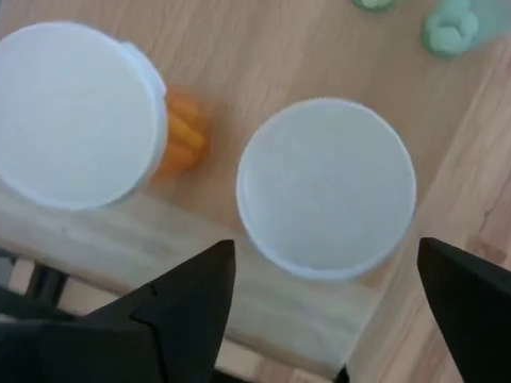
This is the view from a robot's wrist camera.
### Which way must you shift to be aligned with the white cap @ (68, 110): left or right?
Left

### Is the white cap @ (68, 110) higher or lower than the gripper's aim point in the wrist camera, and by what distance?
Up 4.6 centimetres

